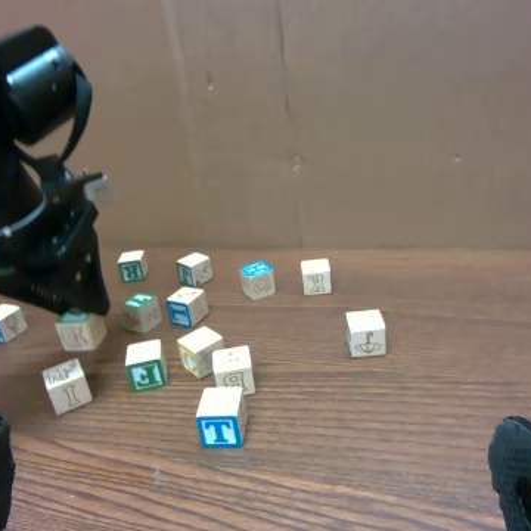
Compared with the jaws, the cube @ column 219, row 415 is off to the left.
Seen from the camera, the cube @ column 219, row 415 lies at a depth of 0.331m.
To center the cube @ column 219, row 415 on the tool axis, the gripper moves 0.031m to the left and 0.162m down.
